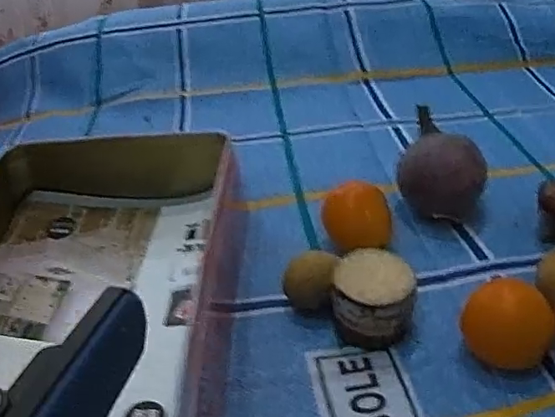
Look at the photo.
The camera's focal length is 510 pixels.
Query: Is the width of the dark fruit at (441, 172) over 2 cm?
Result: yes
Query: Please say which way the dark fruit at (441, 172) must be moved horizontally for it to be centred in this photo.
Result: left
